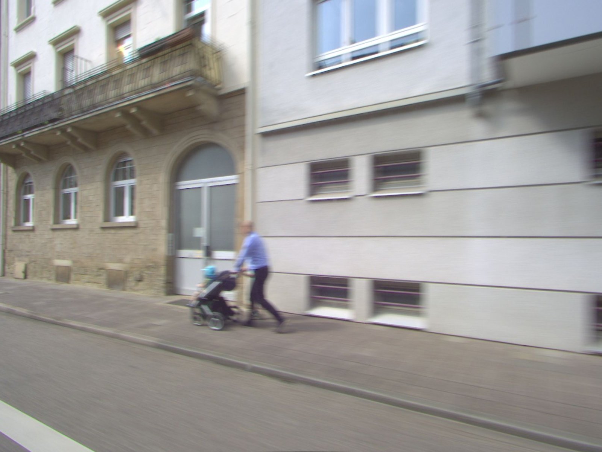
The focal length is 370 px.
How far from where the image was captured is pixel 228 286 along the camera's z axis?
242 inches

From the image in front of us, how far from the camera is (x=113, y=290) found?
10.1m

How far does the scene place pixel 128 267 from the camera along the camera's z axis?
1002cm

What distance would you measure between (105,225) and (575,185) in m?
10.9

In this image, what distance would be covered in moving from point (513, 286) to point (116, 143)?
10261 millimetres

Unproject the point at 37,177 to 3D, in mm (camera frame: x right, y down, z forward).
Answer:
(-9317, -1628, 13169)

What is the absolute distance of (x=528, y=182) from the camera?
510 cm

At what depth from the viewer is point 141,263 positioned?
9701 millimetres

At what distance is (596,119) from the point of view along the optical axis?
15.5 ft

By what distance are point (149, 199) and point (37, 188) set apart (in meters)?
6.46

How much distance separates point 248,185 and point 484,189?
442 centimetres

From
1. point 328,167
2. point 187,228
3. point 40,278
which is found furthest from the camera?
point 40,278

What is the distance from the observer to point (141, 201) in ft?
32.3

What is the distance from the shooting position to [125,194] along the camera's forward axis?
1056cm

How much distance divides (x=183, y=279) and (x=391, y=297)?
5377 millimetres

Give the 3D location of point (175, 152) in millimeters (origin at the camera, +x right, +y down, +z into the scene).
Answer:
(-3091, -1730, 9152)

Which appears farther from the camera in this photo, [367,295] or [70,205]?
[70,205]

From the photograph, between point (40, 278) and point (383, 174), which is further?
point (40, 278)

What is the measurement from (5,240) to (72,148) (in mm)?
5776

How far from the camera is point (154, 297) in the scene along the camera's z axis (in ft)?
29.9

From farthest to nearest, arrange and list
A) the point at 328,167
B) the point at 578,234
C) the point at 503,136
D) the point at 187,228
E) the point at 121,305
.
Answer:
the point at 187,228, the point at 121,305, the point at 328,167, the point at 503,136, the point at 578,234

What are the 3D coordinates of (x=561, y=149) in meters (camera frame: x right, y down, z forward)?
(3.47, -0.98, 4.92)

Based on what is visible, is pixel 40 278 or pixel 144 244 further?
pixel 40 278
